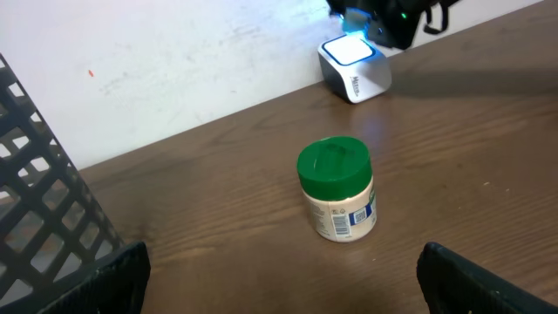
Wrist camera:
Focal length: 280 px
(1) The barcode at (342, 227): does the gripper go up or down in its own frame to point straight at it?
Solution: down
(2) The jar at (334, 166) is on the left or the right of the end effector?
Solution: right
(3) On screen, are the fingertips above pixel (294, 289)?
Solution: yes
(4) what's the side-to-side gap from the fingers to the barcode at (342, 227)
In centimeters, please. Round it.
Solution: right: 6
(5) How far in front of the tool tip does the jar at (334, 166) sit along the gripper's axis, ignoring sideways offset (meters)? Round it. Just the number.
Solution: 0.15
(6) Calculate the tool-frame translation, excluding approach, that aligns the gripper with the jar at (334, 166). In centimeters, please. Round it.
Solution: right: 5; down: 4
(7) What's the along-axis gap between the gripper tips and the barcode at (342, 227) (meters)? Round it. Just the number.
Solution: 0.14
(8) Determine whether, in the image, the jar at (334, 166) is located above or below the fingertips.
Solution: above
